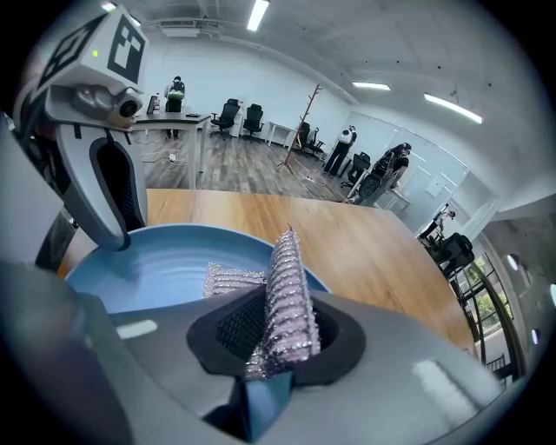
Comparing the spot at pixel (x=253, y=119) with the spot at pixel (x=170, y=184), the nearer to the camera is the spot at pixel (x=170, y=184).
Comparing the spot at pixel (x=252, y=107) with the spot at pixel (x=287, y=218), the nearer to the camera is the spot at pixel (x=287, y=218).
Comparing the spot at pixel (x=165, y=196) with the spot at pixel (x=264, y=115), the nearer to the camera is the spot at pixel (x=165, y=196).
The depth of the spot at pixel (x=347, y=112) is 3.6 m.
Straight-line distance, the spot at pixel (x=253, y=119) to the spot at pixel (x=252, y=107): 0.4 m.
